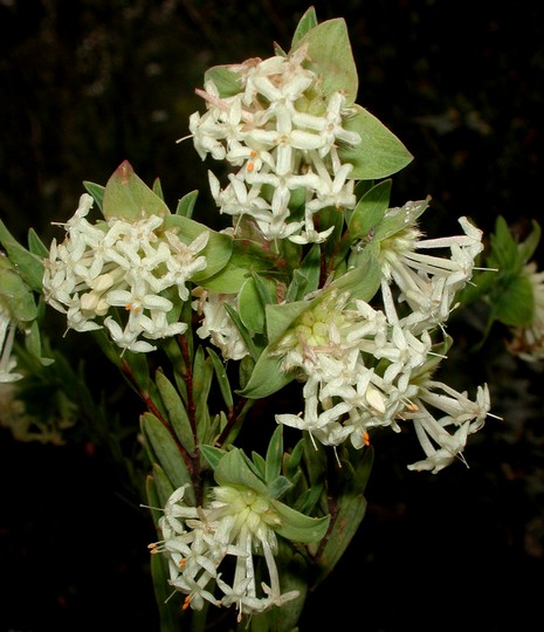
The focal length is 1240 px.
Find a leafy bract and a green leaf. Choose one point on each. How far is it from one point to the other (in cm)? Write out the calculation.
Leafy bract: pixel (372, 148), depth ≈ 19.1 cm
Green leaf: pixel (346, 514), depth ≈ 21.7 cm
Gap in the image plane ≈ 6.1 cm
Depth gap = 21.7 − 19.1 = 2.6 cm
Total distance = √(gap in the image plane² + depth gap²) = √(6.1² + 2.6²) = 6.6 cm
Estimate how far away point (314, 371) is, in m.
0.184
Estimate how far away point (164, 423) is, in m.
0.214
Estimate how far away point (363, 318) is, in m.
0.188
